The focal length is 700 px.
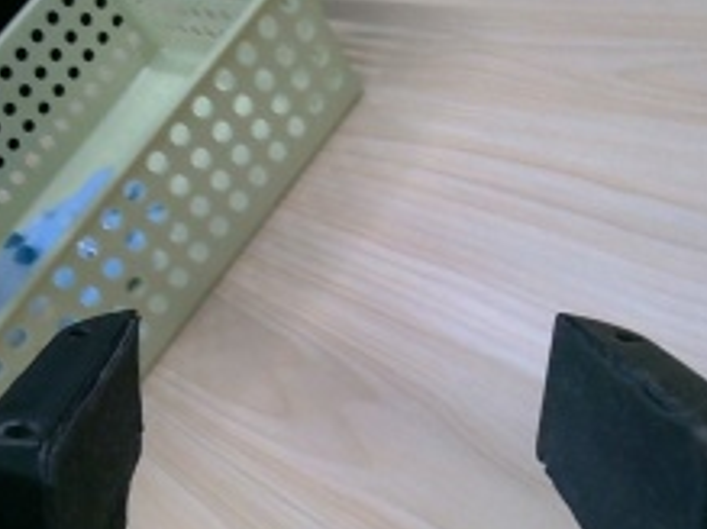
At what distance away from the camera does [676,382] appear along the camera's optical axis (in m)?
0.081

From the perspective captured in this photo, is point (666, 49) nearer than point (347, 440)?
No

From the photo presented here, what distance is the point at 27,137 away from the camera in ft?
1.415

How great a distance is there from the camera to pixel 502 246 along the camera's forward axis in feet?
0.904

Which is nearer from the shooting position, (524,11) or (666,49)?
(666,49)

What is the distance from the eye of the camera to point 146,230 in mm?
290

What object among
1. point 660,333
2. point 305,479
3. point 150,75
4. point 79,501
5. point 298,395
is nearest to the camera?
point 79,501

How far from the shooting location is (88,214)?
0.263m

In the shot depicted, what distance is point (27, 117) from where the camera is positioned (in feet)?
1.403

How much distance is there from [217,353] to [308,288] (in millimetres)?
50

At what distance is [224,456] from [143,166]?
0.400 ft

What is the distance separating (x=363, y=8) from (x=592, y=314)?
0.784 ft

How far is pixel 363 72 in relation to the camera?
1.225ft

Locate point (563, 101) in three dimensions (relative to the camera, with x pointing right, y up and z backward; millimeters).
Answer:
(84, 66, -302)

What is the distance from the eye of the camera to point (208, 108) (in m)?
0.294

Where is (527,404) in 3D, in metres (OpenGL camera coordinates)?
(0.057, -0.047, -0.237)

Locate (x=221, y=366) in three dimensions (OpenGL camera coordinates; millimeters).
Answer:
(-59, -45, -304)

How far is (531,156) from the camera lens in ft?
0.964

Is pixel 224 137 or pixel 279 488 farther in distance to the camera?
pixel 224 137

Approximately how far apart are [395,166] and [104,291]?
0.140 metres

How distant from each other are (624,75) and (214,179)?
0.174m

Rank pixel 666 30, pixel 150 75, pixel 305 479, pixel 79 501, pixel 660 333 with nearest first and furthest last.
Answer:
pixel 79 501 < pixel 660 333 < pixel 305 479 < pixel 666 30 < pixel 150 75

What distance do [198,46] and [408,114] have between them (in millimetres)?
176
